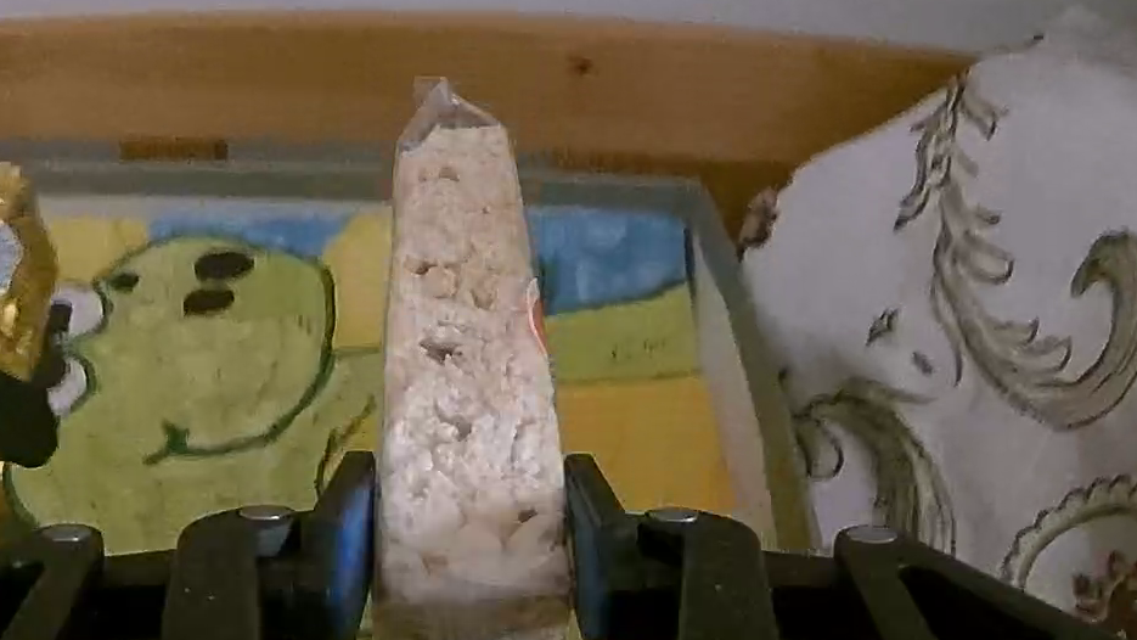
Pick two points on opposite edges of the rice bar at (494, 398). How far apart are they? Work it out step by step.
Real span: about 2.7 cm
Endpoints: (383, 397), (554, 400)
Span in pixels = sqrt((554 - 383)^2 + (400 - 397)^2) = 171 px
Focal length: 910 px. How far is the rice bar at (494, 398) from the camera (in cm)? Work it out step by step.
Distance from the camera = focal length * real span / span in pixels = 910 * 2.7 / 171 = 14.4 cm
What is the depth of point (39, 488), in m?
0.240
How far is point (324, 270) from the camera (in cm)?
34.5
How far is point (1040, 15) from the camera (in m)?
0.409
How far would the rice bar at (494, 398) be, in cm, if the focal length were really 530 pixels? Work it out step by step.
Distance from the camera = focal length * real span / span in pixels = 530 * 2.7 / 171 = 8.4 cm
